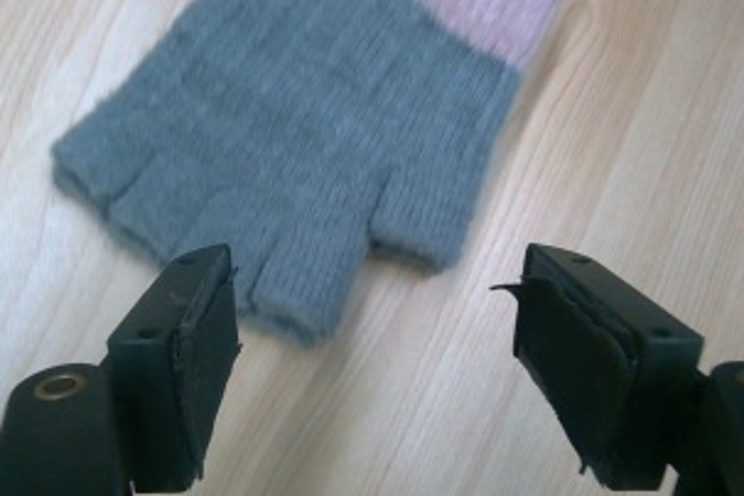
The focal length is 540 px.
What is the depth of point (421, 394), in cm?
16.7
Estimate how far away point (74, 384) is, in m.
0.07
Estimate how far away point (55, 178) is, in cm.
16.0
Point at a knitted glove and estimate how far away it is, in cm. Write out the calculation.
Pixel: (288, 141)
Endpoints: (159, 44), (458, 246)
Apparent size = sqrt((458 - 159)^2 + (246 - 44)^2) = 361 px
True size ≈ 11.0 cm
Depth = focal length * true size / apparent size = 540 * 11.0 / 361 = 16.5 cm
